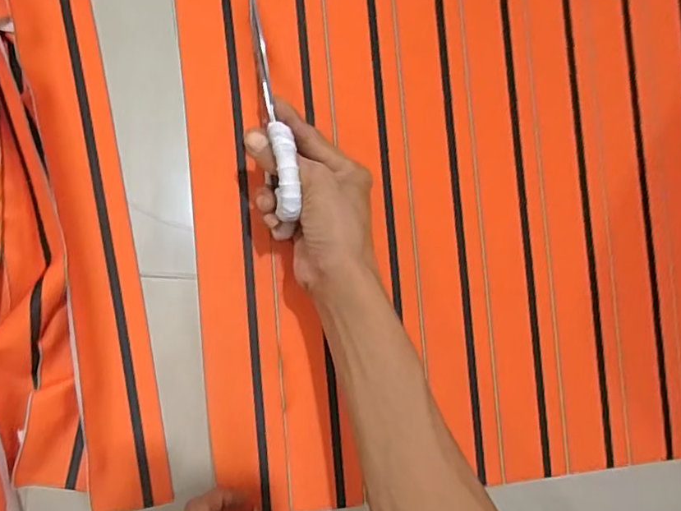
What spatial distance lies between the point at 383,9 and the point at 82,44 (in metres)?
0.247

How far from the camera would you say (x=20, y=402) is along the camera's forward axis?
1.147 ft

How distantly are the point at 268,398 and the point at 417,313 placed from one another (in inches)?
5.63

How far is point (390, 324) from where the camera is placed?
0.340m

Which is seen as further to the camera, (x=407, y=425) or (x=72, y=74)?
(x=72, y=74)

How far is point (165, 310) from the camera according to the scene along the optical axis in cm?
39.8

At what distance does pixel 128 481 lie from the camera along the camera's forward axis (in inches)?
14.57

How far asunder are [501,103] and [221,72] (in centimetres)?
23.7

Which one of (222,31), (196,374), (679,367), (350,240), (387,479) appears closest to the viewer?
(387,479)

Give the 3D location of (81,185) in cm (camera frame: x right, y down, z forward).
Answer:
(-19.4, -5.2, 38.6)

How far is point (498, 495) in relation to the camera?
0.454m

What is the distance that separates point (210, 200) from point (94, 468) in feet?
0.722

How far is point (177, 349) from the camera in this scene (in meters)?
0.396

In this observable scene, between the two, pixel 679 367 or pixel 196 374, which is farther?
pixel 679 367

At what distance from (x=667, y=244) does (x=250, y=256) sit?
38.5 cm

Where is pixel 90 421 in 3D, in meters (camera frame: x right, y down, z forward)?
(-0.181, 0.119, 0.359)

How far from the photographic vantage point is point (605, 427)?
48.5cm

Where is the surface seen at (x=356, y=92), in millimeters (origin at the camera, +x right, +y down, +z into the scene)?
(10, -134, 463)

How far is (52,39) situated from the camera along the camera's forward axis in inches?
15.67

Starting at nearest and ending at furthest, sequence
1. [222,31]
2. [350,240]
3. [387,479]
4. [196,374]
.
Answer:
[387,479], [350,240], [196,374], [222,31]

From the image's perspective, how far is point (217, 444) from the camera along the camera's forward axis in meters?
0.390

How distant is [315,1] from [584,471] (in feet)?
1.515

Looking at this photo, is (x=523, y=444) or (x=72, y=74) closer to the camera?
(x=72, y=74)
